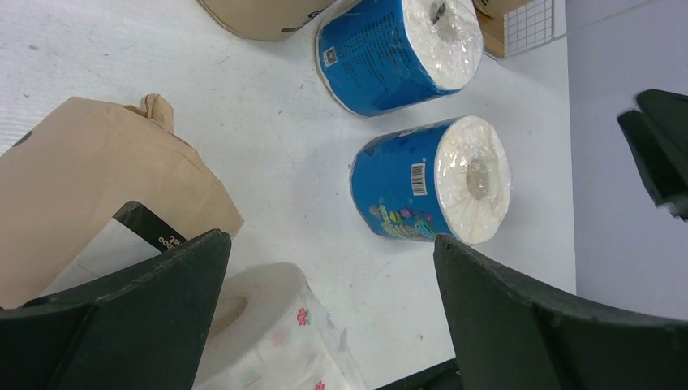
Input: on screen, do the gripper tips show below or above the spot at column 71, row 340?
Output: above
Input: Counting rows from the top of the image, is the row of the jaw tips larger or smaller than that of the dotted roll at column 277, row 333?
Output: smaller
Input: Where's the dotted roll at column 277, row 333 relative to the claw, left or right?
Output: left
